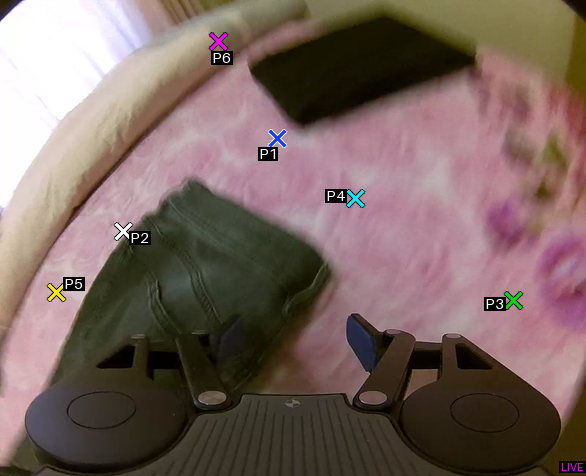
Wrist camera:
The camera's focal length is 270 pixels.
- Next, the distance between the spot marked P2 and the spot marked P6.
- Roughly 48.6 centimeters.
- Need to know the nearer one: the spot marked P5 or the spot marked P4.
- The spot marked P4 is closer.
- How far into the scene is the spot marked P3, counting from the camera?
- Estimated at 15.9 centimeters.
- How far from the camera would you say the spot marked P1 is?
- Maybe 32.9 centimeters.
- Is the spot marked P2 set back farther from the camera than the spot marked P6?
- no
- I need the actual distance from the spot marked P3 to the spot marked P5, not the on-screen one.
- Just about 62.2 centimeters.
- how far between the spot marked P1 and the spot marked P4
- Around 14.7 centimeters.
